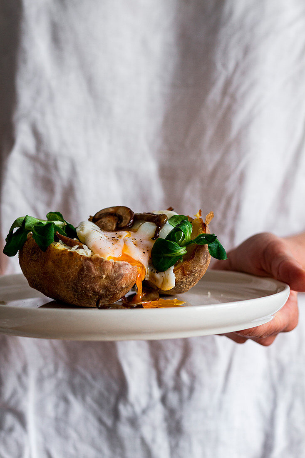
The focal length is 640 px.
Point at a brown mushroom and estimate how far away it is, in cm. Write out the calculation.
Pixel: (113, 218)
Opposite edges: (89, 220), (133, 216)
Size in pixels = √((133 − 89)² + (220 − 216)²) = 44 px
Real size ≈ 3.2 cm
Depth = focal length × real size / size in pixels = 640 × 3.2 / 44 = 46.5 cm
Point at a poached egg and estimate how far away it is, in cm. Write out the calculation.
Pixel: (130, 248)
Opposite edges: (79, 225), (172, 268)
Size in pixels = √((172 − 79)² + (268 − 225)²) = 102 px
Real size ≈ 6.9 cm
Depth = focal length × real size / size in pixels = 640 × 6.9 / 102 = 43.3 cm
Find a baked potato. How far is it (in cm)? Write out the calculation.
Pixel: (113, 255)
Opposite edges: (3, 252), (223, 252)
Size in pixels = 223 − 3 = 220 px
Real size ≈ 14.7 cm
Depth = focal length × real size / size in pixels = 640 × 14.7 / 220 = 42.8 cm
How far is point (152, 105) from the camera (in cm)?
66.1
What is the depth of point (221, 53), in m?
0.662
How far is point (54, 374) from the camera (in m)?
0.613
